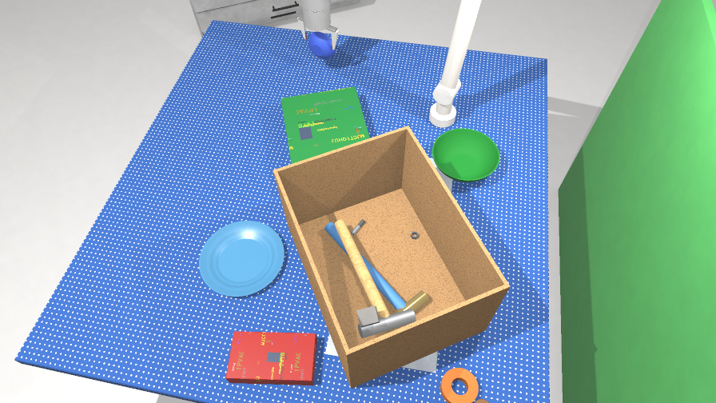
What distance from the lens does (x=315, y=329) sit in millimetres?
1037

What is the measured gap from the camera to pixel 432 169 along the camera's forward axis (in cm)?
98.6

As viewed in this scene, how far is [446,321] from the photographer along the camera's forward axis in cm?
85.6

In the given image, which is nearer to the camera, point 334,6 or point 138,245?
point 138,245

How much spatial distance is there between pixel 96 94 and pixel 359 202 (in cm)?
176.1

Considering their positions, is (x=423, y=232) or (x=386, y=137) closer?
(x=386, y=137)

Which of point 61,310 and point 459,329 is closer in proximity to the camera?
point 459,329

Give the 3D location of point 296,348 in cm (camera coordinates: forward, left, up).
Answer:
(97.8, 12.2, -28.9)

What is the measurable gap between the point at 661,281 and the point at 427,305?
1.638 ft

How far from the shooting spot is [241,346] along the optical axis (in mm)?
982

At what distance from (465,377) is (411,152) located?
468mm

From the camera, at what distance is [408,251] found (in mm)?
1129

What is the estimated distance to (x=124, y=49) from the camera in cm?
252.1

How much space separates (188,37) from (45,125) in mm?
802

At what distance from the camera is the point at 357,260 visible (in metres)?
1.05

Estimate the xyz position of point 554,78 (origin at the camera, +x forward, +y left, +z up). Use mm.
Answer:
(2339, -929, 578)

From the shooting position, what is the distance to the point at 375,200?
47.61 inches
